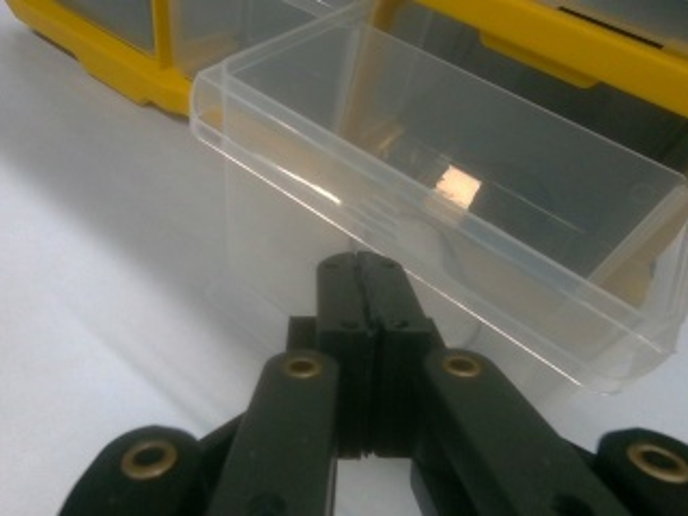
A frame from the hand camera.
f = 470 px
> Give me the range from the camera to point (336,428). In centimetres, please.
6 centimeters
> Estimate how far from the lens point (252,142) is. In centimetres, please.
11 centimeters
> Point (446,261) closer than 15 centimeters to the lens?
yep
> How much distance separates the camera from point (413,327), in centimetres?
8 centimeters
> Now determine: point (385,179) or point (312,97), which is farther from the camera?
point (312,97)
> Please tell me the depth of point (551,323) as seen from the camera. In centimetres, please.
8 centimeters
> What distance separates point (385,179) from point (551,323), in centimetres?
4 centimeters
